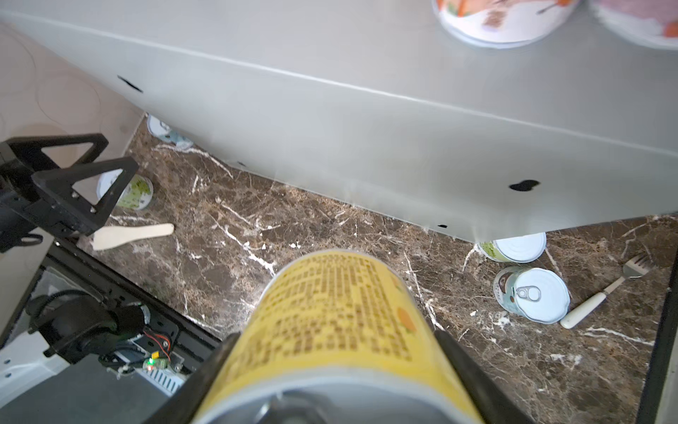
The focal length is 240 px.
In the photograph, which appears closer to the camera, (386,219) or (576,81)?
(576,81)

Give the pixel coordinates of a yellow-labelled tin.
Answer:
(338, 331)

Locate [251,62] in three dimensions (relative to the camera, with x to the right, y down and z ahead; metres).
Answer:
(-0.054, -0.086, 0.148)

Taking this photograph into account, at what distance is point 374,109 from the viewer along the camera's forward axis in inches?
5.76

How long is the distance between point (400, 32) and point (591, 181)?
0.14 m

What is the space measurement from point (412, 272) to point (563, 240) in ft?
0.87

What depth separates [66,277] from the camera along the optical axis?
540mm

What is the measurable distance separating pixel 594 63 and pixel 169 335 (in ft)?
2.18

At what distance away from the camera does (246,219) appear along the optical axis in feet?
1.67

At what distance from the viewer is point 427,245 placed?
1.465 ft

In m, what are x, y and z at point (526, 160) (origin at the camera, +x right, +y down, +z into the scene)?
(0.114, -0.028, 0.144)

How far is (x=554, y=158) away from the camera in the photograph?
0.438 feet

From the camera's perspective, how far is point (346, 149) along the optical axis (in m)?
0.22

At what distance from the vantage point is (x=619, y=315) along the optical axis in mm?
383

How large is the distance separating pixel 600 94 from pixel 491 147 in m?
0.05

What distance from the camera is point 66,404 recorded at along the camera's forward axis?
0.50 metres

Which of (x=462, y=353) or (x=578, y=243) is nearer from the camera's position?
(x=462, y=353)

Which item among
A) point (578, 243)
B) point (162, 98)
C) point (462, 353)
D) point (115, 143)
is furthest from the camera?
point (115, 143)
